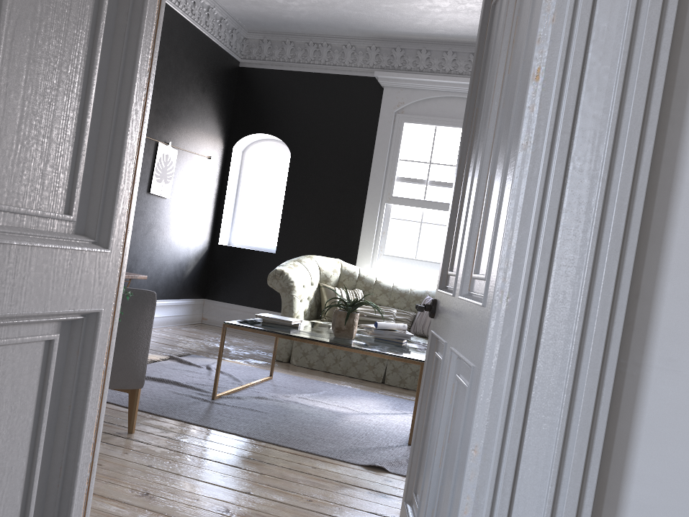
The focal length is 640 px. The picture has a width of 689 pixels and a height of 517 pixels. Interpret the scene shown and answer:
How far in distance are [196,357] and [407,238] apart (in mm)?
3090

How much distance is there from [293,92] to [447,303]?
6621 millimetres

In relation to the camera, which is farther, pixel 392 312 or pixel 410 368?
pixel 392 312

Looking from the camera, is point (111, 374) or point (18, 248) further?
point (111, 374)

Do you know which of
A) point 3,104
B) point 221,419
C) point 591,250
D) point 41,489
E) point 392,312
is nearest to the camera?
point 591,250

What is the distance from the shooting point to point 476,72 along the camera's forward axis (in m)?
2.51

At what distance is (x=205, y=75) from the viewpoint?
7818 mm

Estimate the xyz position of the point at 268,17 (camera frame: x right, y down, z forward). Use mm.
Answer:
(-930, -2933, 7882)

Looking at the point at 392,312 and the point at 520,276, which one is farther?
the point at 392,312

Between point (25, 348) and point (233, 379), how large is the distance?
3.81m

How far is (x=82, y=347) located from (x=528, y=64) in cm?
137

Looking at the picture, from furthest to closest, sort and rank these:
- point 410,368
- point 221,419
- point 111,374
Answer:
point 410,368
point 221,419
point 111,374

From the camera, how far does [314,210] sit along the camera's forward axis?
823 cm

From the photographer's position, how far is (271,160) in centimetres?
879

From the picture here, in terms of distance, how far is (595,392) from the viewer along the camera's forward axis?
30.9 inches

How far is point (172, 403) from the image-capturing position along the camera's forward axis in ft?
13.9

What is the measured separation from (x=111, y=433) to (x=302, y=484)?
1.13 metres

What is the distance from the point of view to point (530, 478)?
82cm

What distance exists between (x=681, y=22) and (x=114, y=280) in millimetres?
1479

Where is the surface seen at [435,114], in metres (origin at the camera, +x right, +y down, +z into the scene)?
(1.11, -1.73, 7.77)

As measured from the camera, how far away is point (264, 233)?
8761 millimetres

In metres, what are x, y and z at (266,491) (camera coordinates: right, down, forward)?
(-0.37, 1.09, 2.96)

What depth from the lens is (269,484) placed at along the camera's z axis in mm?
3048
